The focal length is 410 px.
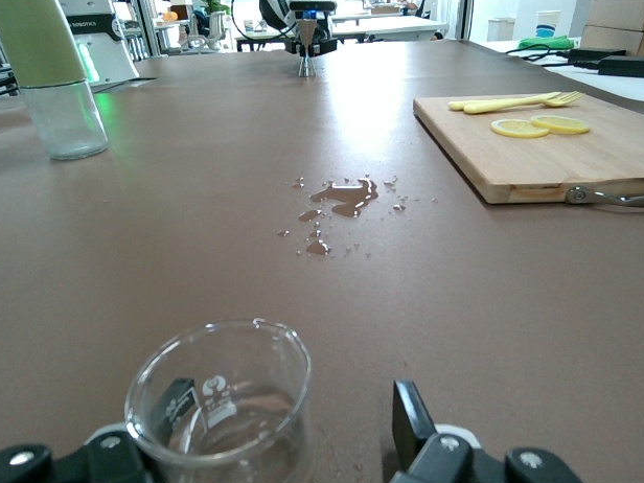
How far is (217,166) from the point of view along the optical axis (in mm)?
433

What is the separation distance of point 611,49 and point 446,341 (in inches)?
41.29

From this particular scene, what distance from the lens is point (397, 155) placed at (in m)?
0.43

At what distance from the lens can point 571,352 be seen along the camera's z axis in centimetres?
18.5

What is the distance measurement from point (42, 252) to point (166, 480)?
0.25 m

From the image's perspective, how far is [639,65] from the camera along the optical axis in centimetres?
76.2

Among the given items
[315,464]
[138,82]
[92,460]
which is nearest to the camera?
[92,460]

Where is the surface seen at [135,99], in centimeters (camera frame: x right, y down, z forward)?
(-37.0, -28.1, 80.2)

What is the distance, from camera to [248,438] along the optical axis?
14.9 centimetres

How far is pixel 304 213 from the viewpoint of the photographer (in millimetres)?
324

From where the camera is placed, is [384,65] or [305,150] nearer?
[305,150]

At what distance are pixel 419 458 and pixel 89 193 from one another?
39.2 cm

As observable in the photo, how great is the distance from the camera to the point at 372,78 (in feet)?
2.82

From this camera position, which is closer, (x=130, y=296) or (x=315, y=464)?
(x=315, y=464)

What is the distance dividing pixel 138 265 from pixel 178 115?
0.46 m

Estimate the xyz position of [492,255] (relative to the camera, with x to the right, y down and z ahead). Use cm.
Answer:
(11.0, 0.9, 25.8)

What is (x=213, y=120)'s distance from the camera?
0.61 meters

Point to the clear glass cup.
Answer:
(225, 407)
